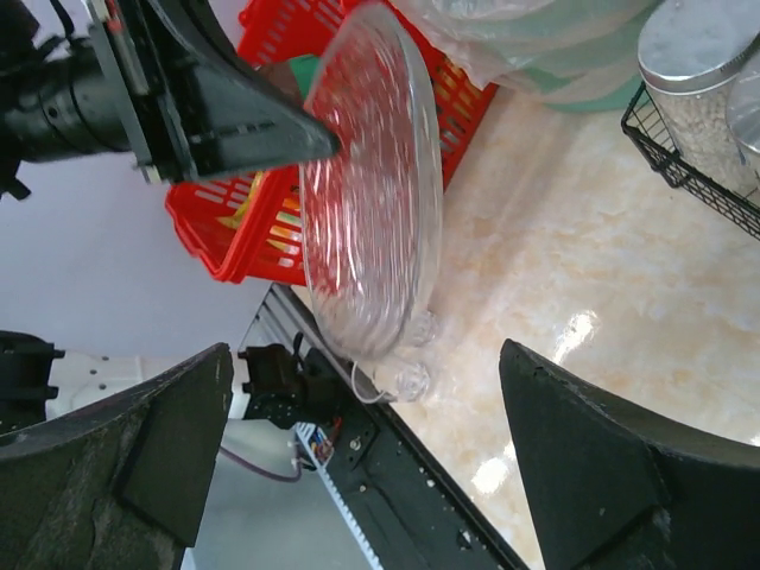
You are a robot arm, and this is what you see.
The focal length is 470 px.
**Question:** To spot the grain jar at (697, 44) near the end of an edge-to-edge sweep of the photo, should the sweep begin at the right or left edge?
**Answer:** Left.

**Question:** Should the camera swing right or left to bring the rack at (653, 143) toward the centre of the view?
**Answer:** Right.

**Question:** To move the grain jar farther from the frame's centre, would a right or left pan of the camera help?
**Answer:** Left.

